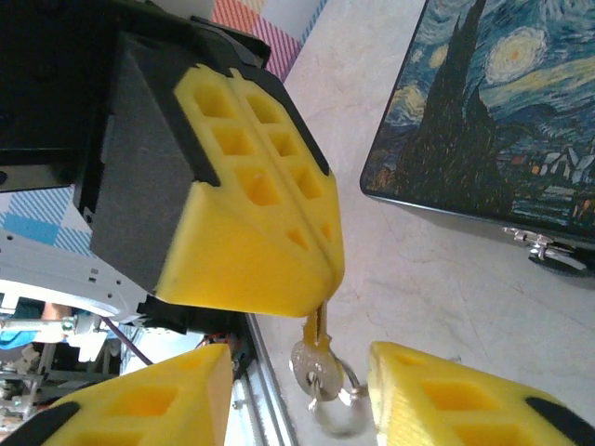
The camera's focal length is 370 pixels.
1. Estimate how far from the lens the tin at pixel (x=483, y=111) is.
197 mm
2. Estimate how far from the lens the padlock at pixel (x=544, y=245) is.
172 mm
3. Estimate how far from the lens the point at (x=174, y=292) is.
85 mm
4. Estimate how far from the lens the point at (x=474, y=85) is.
207 mm
5. Estimate how far from the lens the point at (x=152, y=216) is.
82 mm
6. Estimate how far from the lens the point at (x=18, y=283) is.
369 mm
7. What distance separates the point at (x=145, y=184) from the camera?
82 mm
